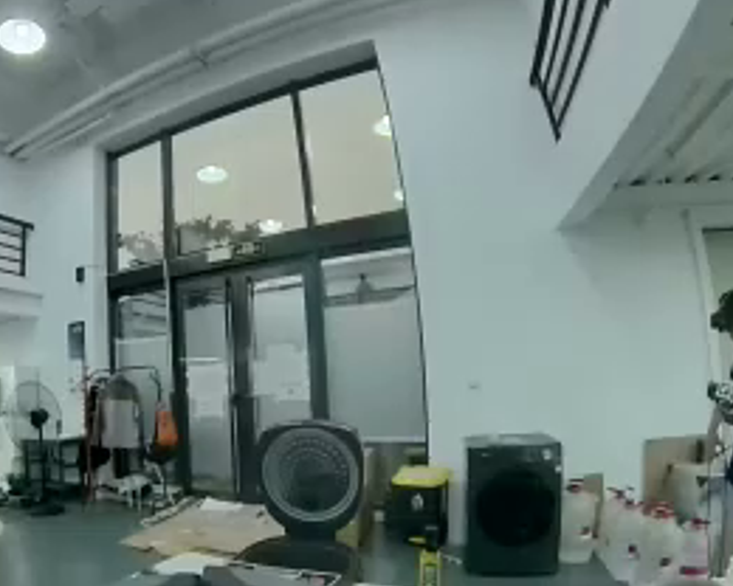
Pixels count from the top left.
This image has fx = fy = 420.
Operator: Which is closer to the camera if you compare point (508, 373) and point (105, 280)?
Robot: The nearer one is point (508, 373).
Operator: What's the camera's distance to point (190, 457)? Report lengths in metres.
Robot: Roughly 3.94 m from the viewpoint.
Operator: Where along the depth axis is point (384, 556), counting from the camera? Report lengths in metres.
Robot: Close to 2.77 m.
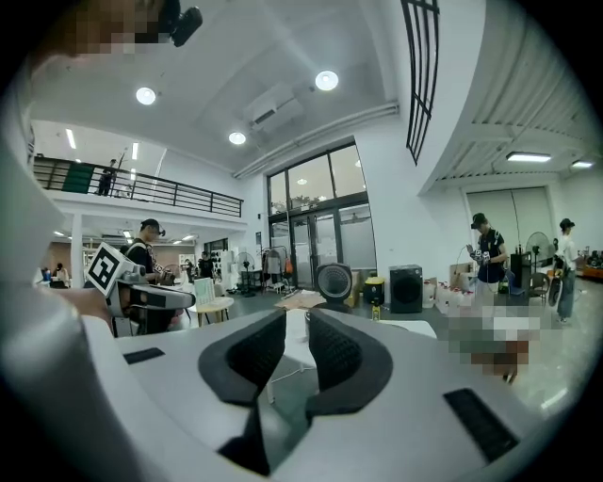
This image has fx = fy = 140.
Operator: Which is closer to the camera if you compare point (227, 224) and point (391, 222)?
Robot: The nearer one is point (391, 222).
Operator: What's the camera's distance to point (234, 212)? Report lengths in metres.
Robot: Roughly 5.16 m from the viewpoint.
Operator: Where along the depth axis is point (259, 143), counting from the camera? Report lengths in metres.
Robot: Close to 4.23 m.
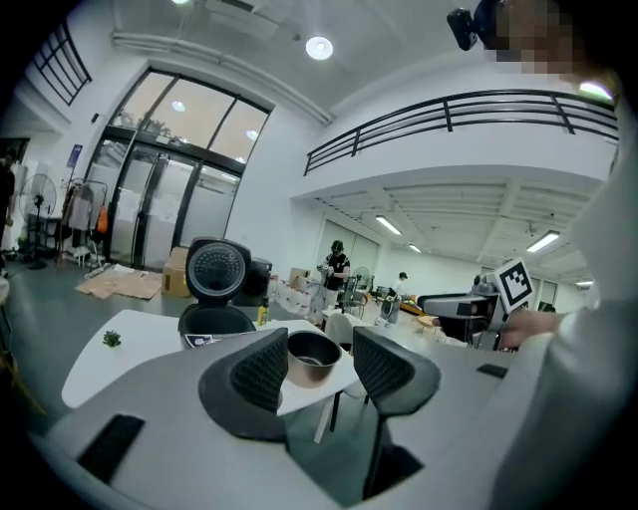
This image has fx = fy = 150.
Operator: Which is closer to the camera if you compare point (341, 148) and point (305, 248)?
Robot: The nearer one is point (341, 148).
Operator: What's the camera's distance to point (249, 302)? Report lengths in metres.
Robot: Roughly 2.48 m from the viewpoint.
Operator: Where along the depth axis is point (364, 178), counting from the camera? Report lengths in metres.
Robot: Close to 1.84 m.
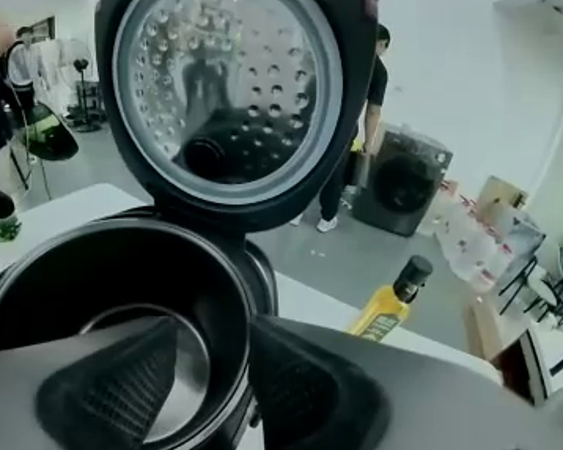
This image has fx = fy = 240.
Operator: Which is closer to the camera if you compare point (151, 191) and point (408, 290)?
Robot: The nearer one is point (151, 191).
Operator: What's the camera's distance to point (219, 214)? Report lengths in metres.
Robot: Roughly 0.25 m from the viewpoint.
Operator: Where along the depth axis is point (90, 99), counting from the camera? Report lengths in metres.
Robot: Close to 2.75 m.
